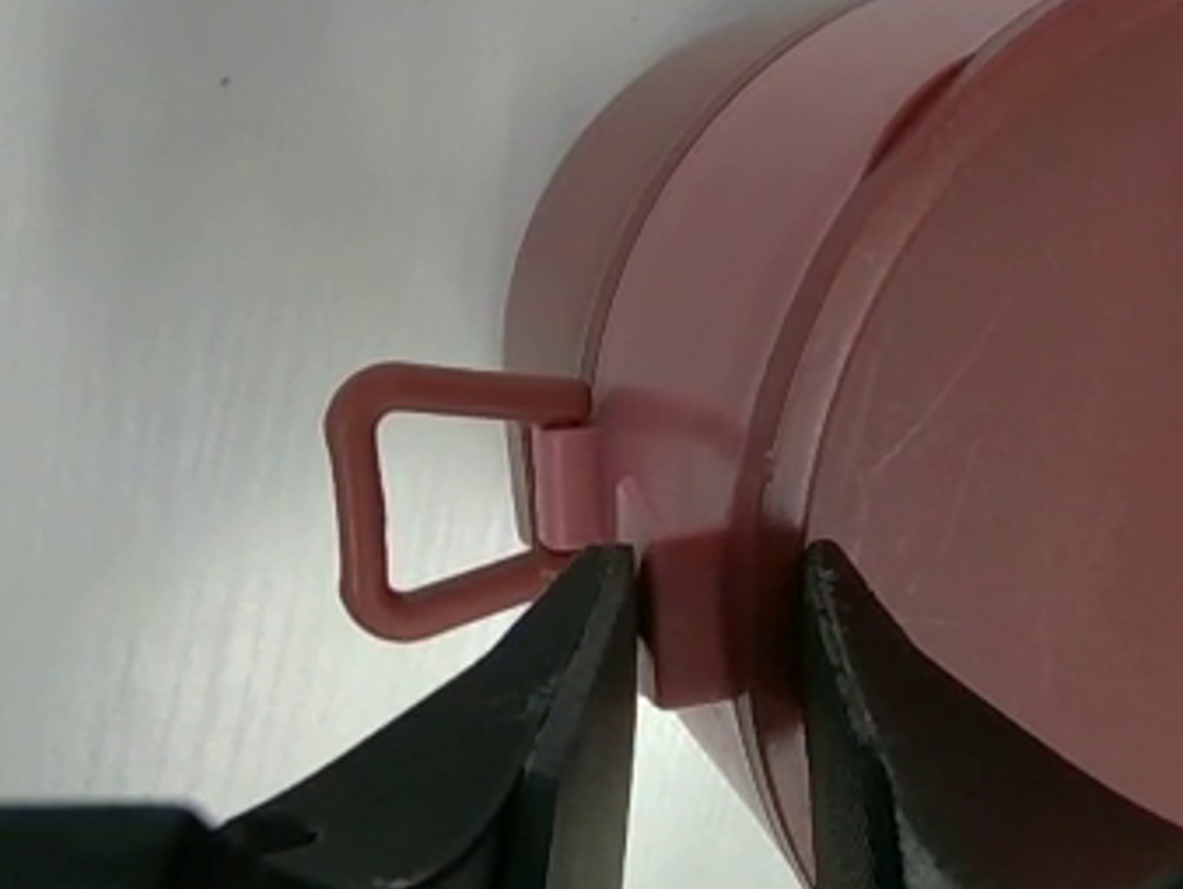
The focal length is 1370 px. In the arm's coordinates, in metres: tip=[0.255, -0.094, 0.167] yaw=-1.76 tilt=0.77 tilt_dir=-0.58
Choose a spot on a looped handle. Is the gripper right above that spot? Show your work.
Looped handle: at (537, 400)
Spot straight below the gripper: (709, 577)
Error right in the image: about -0.010 m
Error up in the image: about 0.013 m
Image right, in the arm's axes = (cos(yaw), sin(yaw)) = (cos(-1.76), sin(-1.76)) = (-0.188, -0.982)
Image up, in the arm's axes = (-sin(yaw), cos(yaw)) = (0.982, -0.188)
Move = error right * image right + error up * image up = -0.010 * (-0.188, -0.982) + 0.013 * (0.982, -0.188) = (0.015, 0.007) m
Target = tip + move = (0.255, -0.094) + (0.015, 0.007) = (0.270, -0.087) m
Distance to move = sqrt(0.015^2 + 0.007^2) = 0.017 m
Lined up (within 0.02 m)? 0.017 < 0.02, so yes
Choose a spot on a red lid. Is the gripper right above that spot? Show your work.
Red lid: at (1083, 425)
Spot straight below the gripper: (709, 577)
Error right in the image: about 0.042 m
Error up in the image: about 0.015 m
Image right, in the arm's axes = (cos(yaw), sin(yaw)) = (cos(-1.76), sin(-1.76)) = (-0.188, -0.982)
Image up, in the arm's axes = (-sin(yaw), cos(yaw)) = (0.982, -0.188)
Move = error right * image right + error up * image up = 0.042 * (-0.188, -0.982) + 0.015 * (0.982, -0.188) = (0.007, -0.044) m
Target = tip + move = (0.255, -0.094) + (0.007, -0.044) = (0.262, -0.138) m
Distance to move = sqrt(0.007^2 + (-0.044)^2) = 0.045 m
Lined up (within 0.02 m)? 0.045 >= 0.02, so no
